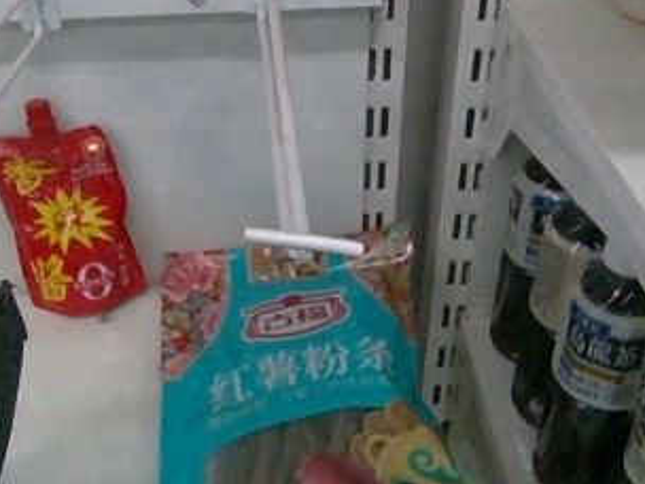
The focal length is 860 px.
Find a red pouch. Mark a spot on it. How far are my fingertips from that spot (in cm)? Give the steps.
Where the fingertips would meet: pixel (361, 326), depth ≈ 10.0 cm
Red pouch: pixel (56, 181), depth ≈ 63.3 cm
Ahead = object depth − fingertip depth = 63.3 − 10.0 = 53.3 cm
Right of the fingertips ≈ -18.0 cm
Down from the fingertips ≈ 1.3 cm
Straight-line distance = √(ahead² + right² + down²) = √(53.3² + (-18.0)² + 1.3²) = 56.3 cm
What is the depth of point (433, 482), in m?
0.489
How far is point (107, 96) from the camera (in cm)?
61.5
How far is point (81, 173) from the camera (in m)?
0.632
